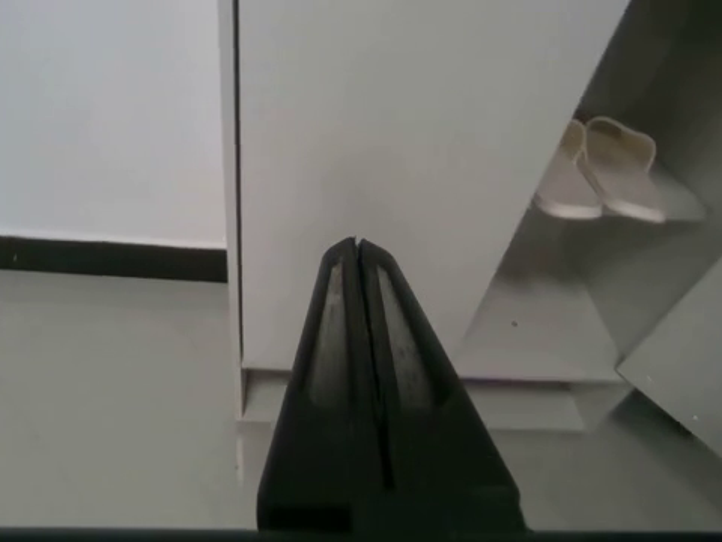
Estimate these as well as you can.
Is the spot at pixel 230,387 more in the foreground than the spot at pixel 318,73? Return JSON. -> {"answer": false}
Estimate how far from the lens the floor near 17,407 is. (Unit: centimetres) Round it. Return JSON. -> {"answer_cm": 65}
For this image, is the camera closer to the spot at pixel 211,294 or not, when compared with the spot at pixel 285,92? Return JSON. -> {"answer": false}
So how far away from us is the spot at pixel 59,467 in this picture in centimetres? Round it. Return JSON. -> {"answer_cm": 61}
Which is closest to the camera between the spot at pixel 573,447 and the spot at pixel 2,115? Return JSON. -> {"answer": "spot at pixel 2,115"}
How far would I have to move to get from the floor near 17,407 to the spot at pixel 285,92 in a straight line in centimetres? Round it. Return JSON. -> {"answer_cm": 62}
